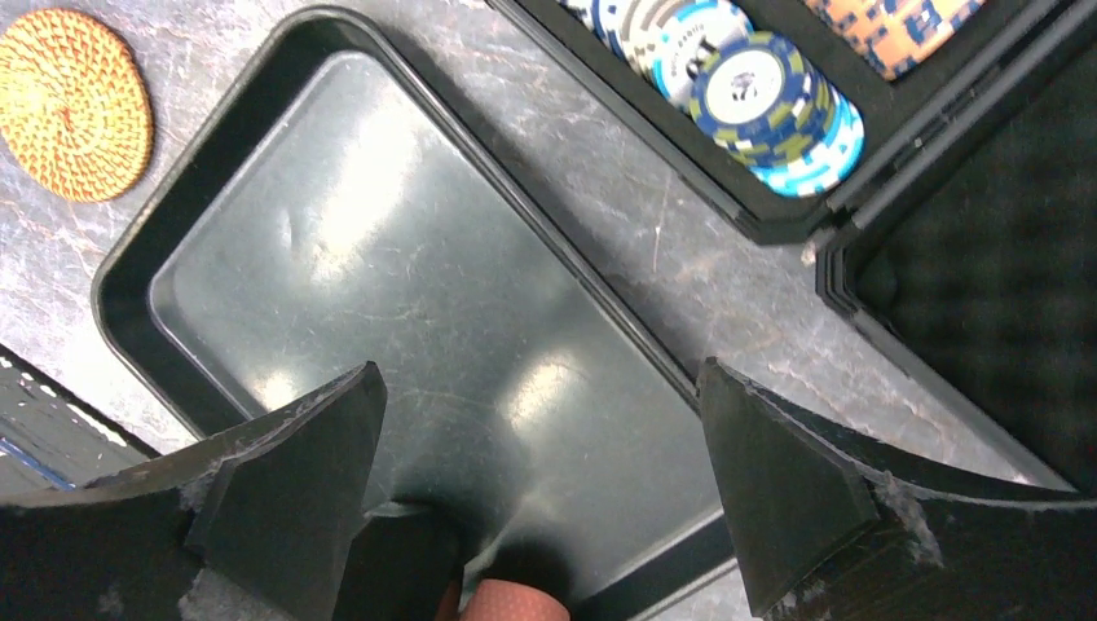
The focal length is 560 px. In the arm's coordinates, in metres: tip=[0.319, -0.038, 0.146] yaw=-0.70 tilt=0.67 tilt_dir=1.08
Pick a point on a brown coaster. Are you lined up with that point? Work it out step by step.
Brown coaster: pixel (74, 102)
Going straight down, the gripper lands at: (585, 282)
Error right in the image ≈ -0.280 m
Error up in the image ≈ 0.091 m
Image right, in the arm's axes = (cos(yaw), sin(yaw)) = (cos(-0.70), sin(-0.70)) = (0.765, -0.644)
Image up, in the arm's axes = (-sin(yaw), cos(yaw)) = (0.644, 0.765)
Move = error right * image right + error up * image up = -0.280 * (0.765, -0.644) + 0.091 * (0.644, 0.765) = (-0.156, 0.250) m
New position = tip + move = (0.319, -0.038) + (-0.156, 0.250) = (0.163, 0.212) m
Distance to move = sqrt((-0.156)^2 + 0.250^2) = 0.295 m
Lined up (within 0.02 m)? 0.295 >= 0.02, so no
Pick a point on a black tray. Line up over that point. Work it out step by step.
Black tray: pixel (340, 242)
Going straight down, the gripper lands at: (585, 282)
Error right in the image ≈ -0.133 m
Error up in the image ≈ 0.016 m
Image right, in the arm's axes = (cos(yaw), sin(yaw)) = (cos(-0.70), sin(-0.70)) = (0.765, -0.644)
Image up, in the arm's axes = (-sin(yaw), cos(yaw)) = (0.644, 0.765)
Move = error right * image right + error up * image up = -0.133 * (0.765, -0.644) + 0.016 * (0.644, 0.765) = (-0.091, 0.098) m
New position = tip + move = (0.319, -0.038) + (-0.091, 0.098) = (0.228, 0.060) m
Distance to move = sqrt((-0.091)^2 + 0.098^2) = 0.134 m
Lined up to begin with (within 0.02 m)? 0.134 >= 0.02, so no
